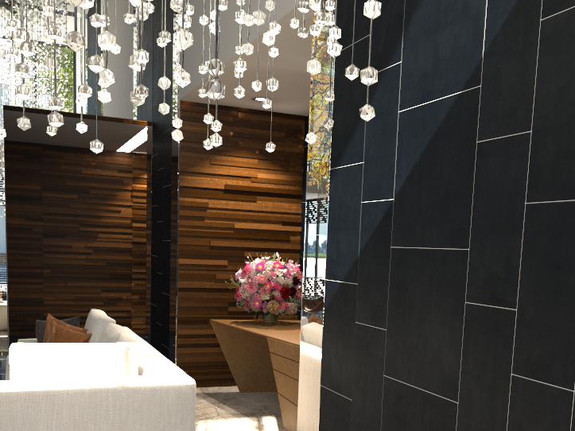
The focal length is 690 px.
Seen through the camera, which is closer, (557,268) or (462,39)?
(557,268)

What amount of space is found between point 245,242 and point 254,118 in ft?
4.02

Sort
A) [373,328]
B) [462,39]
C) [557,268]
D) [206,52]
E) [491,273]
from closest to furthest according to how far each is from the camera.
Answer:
1. [557,268]
2. [491,273]
3. [462,39]
4. [373,328]
5. [206,52]

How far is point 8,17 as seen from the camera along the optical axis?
7661mm

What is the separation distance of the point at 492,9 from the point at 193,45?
4.30m

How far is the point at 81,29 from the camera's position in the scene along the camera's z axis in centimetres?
248

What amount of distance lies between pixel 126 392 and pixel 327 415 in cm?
113

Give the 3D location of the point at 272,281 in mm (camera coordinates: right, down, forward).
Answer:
(-135, 585, 6131)

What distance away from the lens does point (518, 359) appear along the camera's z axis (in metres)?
2.13

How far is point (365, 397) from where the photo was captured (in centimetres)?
305

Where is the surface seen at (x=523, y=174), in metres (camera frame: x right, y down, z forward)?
(0.75, -0.13, 2.20)

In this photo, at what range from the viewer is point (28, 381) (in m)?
3.66

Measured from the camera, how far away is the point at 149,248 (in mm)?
8162

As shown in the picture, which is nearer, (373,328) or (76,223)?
(373,328)

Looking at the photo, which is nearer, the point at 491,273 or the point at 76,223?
the point at 491,273

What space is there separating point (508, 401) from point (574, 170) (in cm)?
75

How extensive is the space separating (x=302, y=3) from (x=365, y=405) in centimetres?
169

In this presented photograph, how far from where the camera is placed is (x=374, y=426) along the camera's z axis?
2.96 metres

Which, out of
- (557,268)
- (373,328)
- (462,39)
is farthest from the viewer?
(373,328)

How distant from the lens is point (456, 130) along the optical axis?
8.42ft

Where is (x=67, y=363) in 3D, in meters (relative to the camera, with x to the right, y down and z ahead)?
(-1.23, 0.82, 3.80)

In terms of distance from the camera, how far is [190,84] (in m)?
6.47

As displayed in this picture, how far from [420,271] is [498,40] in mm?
869
